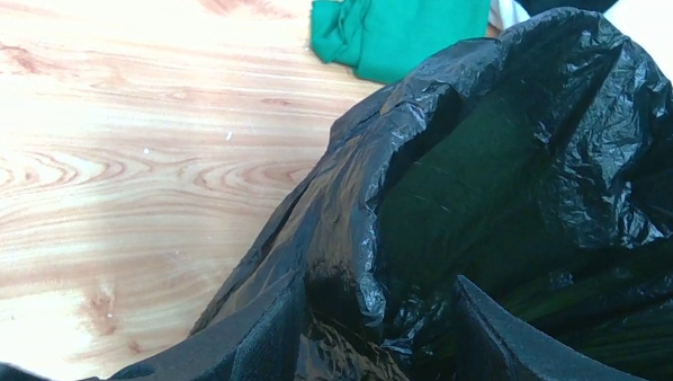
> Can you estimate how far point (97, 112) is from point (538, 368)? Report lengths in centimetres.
The distance is about 36.2 cm.
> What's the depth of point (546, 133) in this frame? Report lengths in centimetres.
I'd estimate 24.5 cm.
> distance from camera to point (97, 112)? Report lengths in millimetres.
Depth: 363 mm.
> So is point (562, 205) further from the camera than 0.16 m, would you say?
Yes.
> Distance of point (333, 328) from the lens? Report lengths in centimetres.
Maybe 13.6 cm.
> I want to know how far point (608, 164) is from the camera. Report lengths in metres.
0.235 m, roughly.
